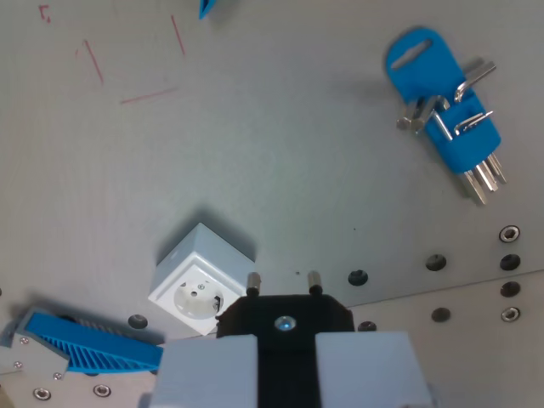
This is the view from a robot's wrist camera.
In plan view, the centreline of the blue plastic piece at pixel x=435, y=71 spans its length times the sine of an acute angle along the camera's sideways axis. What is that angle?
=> roughly 34°
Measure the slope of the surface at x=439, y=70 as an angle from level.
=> roughly 7°
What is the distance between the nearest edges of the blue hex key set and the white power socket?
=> roughly 6.6 in
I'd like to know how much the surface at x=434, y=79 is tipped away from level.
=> roughly 7°
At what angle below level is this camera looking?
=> roughly 63°
